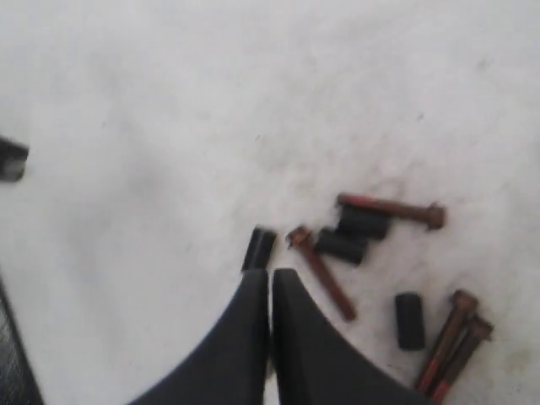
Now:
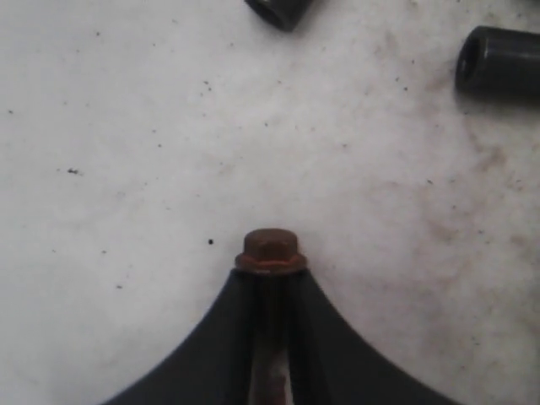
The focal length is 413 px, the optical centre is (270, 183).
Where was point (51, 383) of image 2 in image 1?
out of view
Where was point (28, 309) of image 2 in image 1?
out of view
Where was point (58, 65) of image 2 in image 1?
[183, 311]
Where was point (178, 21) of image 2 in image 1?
[222, 281]
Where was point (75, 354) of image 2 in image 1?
out of view
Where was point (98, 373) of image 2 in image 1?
out of view
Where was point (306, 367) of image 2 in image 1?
on the gripper
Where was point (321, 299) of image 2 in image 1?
on the gripper
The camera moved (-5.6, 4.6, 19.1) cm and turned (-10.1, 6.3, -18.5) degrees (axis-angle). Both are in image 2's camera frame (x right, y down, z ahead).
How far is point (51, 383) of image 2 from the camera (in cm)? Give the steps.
Match in image 1: out of view, so can't triangulate
Depth ≈ 13.1 cm
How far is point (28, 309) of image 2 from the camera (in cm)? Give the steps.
Match in image 1: out of view, so can't triangulate
Depth ≈ 13.0 cm
